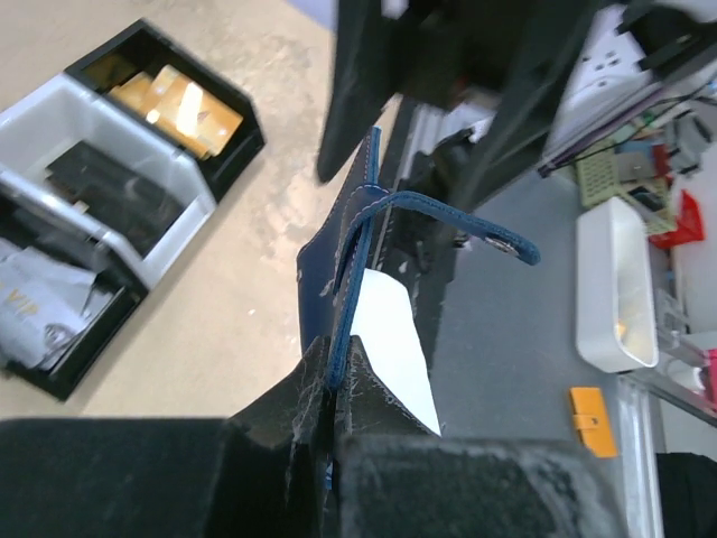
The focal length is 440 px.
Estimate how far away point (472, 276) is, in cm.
69.0
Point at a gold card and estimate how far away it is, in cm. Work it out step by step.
Location: (177, 105)
Edges: (150, 87), (227, 141)
Apparent size = sqrt((227 - 150)**2 + (141 - 87)**2) = 94 px
True size ~ 10.3 cm
Distance = focal length * true size / apparent size = 440 * 10.3 / 94 = 48.2 cm
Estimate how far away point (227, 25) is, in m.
0.642
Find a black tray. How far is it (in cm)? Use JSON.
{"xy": [140, 45], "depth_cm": 48.6}
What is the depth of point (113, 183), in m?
0.453
